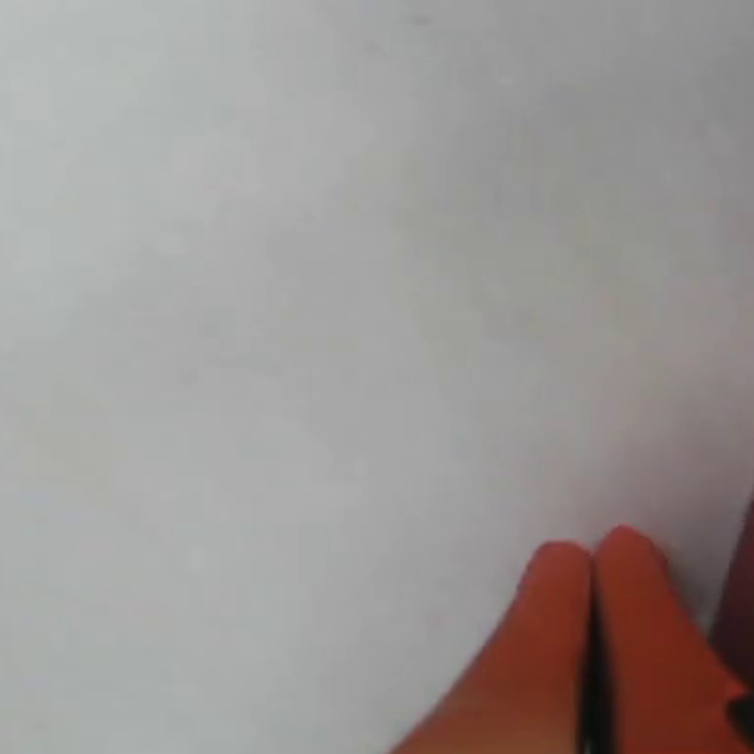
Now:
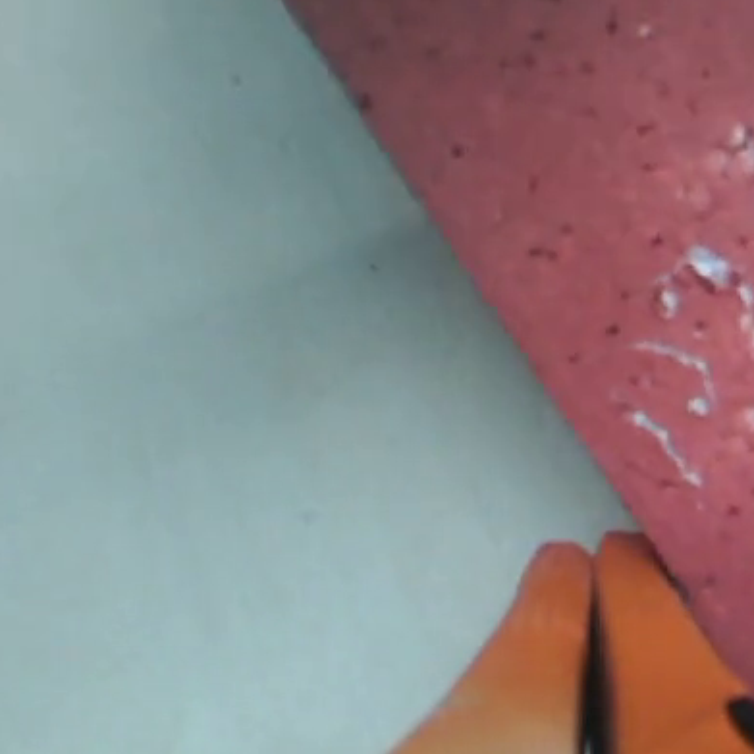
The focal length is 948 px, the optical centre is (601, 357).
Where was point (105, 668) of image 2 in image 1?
out of view
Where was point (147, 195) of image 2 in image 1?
out of view
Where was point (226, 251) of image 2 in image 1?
out of view
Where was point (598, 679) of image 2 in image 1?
on the gripper
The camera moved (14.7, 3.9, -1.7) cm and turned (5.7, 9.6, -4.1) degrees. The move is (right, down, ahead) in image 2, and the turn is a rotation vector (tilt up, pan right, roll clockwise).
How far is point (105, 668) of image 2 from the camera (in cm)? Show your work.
In image 1: out of view, so can't triangulate
Depth by eye ~ 14.8 cm
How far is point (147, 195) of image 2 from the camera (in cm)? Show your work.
In image 1: out of view, so can't triangulate
Depth by eye ~ 14.4 cm
